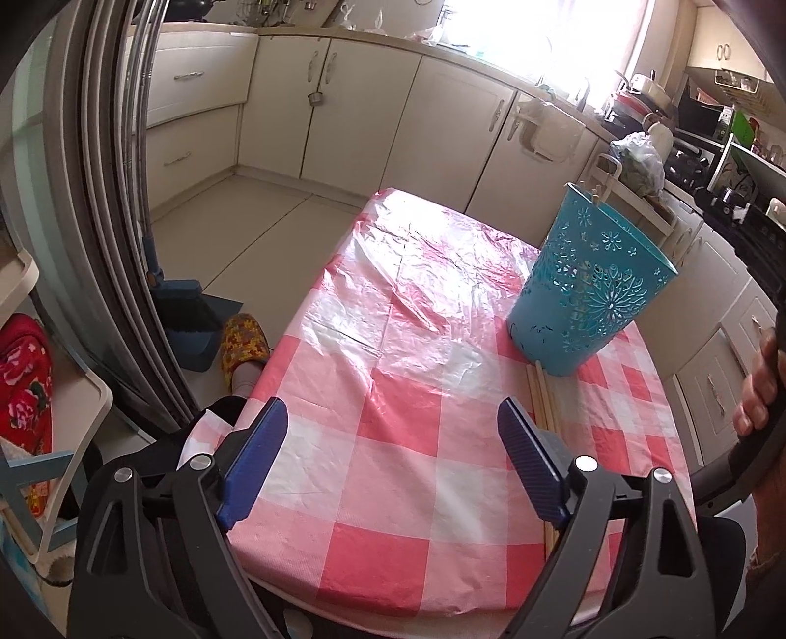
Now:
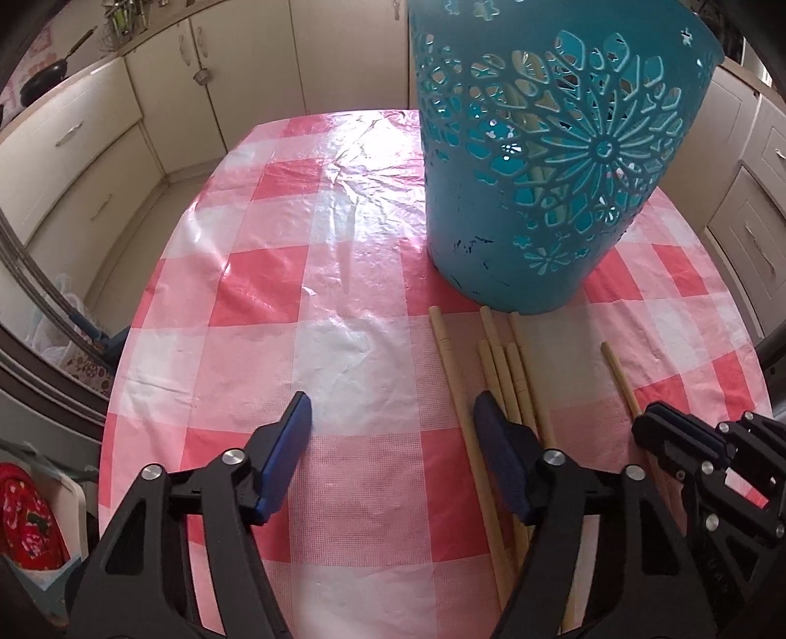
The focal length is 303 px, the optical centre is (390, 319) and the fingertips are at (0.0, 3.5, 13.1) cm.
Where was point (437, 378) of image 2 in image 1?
[511, 386]
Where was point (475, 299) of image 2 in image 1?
[527, 358]
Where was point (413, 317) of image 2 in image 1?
[500, 356]
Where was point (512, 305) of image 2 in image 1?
[545, 366]
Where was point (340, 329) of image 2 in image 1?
[467, 348]
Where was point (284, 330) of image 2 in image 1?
[437, 337]
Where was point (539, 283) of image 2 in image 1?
[561, 357]
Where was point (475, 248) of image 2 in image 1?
[542, 331]
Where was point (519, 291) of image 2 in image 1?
[551, 359]
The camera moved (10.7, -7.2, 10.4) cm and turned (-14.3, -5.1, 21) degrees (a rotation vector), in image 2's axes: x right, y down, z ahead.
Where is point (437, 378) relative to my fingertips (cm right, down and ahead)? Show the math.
In image 1: (511, 386)
Lens distortion: small
Without the rotation = (511, 386) rotated by (14.3, 5.1, -21) degrees = (545, 258)
Parallax in y = 258 - 378 = -120 px
Pixels from centre = 258 - 319 = -61 px
Depth = (focal length * move down - pixels from centre * move ahead) / parallax = (303 * (-7.2) - (-61) * 10.4) / (-120) = (-2181.6 - (-634.4)) / (-120) = -1547.2 / (-120) = 12.9 cm
Right of the camera = (x - centre x) * depth / focal length = (437 - 390) * 12.9 / 303 = 2.0 cm
Down from the camera = (y - centre y) * depth / focal length = (378 - 319) * 12.9 / 303 = 2.5 cm
From the fingertips = (right, down, depth) - fingertips = (2.0, 2.5, 12.9) - (0.0, 3.5, 13.1) = (2.0, -1.0, -0.2) cm
Would closing now pinch that exact spot? maybe
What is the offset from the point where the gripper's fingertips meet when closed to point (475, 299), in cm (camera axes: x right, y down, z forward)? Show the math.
In image 1: (527, 358)
Lens distortion: too large to triangulate
Depth by eye ~ 15.2 cm
Right of the camera = (x - centre x) * depth / focal length = (475 - 390) * 15.2 / 303 = 4.3 cm
Down from the camera = (y - centre y) * depth / focal length = (299 - 319) * 15.2 / 303 = -1.0 cm
From the fingertips = (right, down, depth) - fingertips = (4.3, -1.0, 15.2) - (0.0, 3.5, 13.1) = (4.3, -4.5, 2.1) cm
Would closing now pinch that exact spot? no
